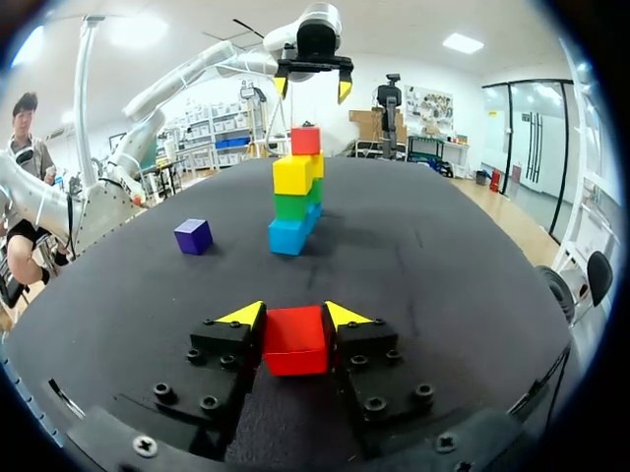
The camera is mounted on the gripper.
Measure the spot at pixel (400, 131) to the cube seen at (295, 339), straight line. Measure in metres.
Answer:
4.063 metres
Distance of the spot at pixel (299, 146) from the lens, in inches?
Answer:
8.2 inches
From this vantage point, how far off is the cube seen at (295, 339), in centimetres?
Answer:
8.9 centimetres
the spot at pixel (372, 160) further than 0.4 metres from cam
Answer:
Yes
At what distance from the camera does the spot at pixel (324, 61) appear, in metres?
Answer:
0.277 metres
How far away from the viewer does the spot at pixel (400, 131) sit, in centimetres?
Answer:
321.7 centimetres
